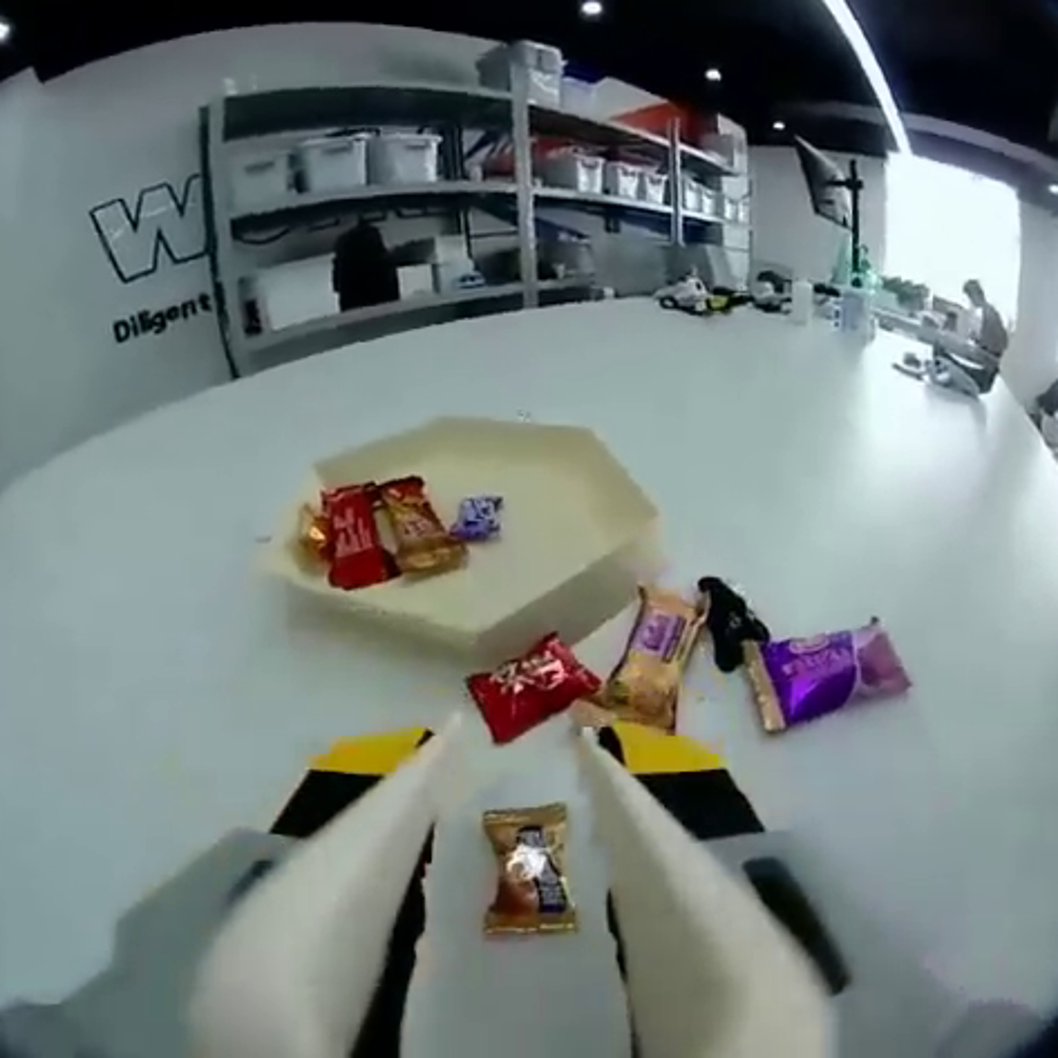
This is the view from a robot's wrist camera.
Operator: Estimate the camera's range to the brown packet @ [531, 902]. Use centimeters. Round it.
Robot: Roughly 10 centimeters
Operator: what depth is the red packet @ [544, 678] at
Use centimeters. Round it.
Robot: Roughly 17 centimeters
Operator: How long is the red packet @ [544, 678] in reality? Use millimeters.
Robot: Roughly 41 millimeters
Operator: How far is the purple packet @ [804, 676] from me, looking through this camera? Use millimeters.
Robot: Roughly 150 millimeters
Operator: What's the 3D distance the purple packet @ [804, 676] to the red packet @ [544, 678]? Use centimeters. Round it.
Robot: Roughly 10 centimeters
